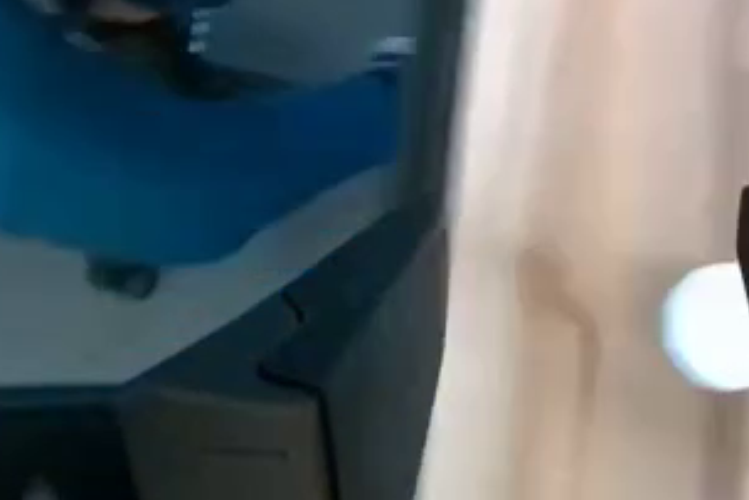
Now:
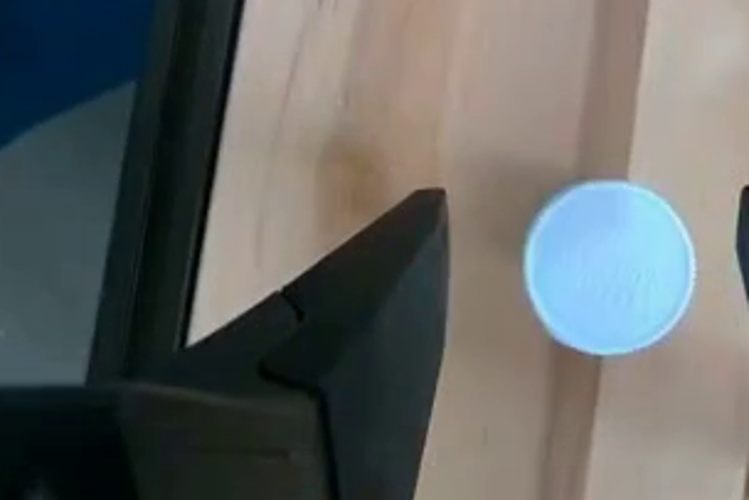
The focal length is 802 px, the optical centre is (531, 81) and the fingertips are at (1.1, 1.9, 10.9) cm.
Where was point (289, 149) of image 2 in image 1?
[492, 259]
